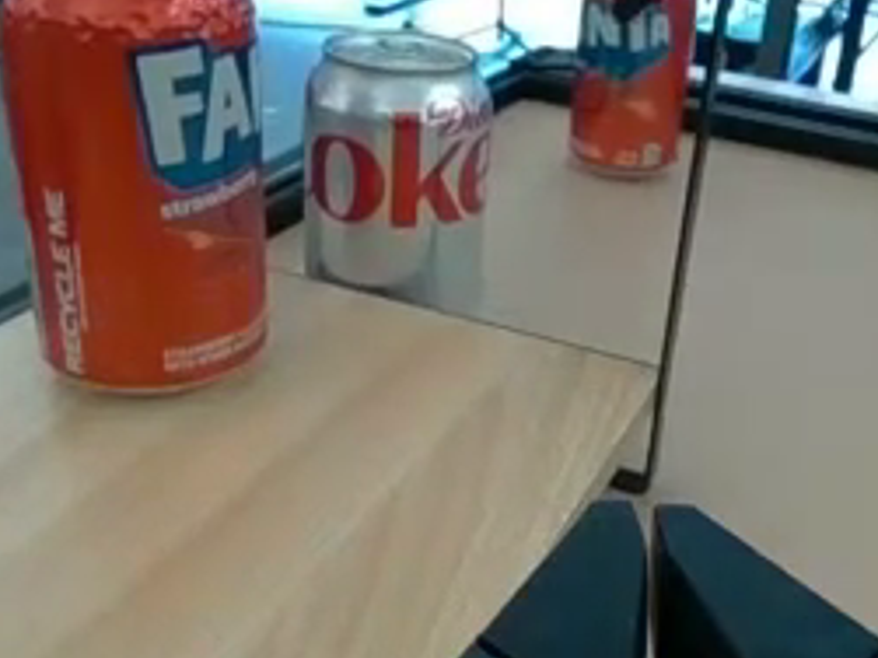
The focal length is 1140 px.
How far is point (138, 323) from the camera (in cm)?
31.3
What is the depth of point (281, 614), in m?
0.248
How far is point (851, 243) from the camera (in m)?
0.632
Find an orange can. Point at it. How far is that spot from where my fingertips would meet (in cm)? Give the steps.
Where the fingertips would meet: pixel (644, 559), depth: about 11.0 cm
Orange can: pixel (131, 152), depth: about 28.9 cm
Forward = object depth - fingertip depth = 28.9 - 11.0 = 17.9 cm
Right of the fingertips: about -11.5 cm
Down from the fingertips: about -7.2 cm
Total distance = sqrt(forward^2 + right^2 + down^2) = sqrt(17.9^2 + (-11.5)^2 + (-7.2)^2) = 22.5 cm
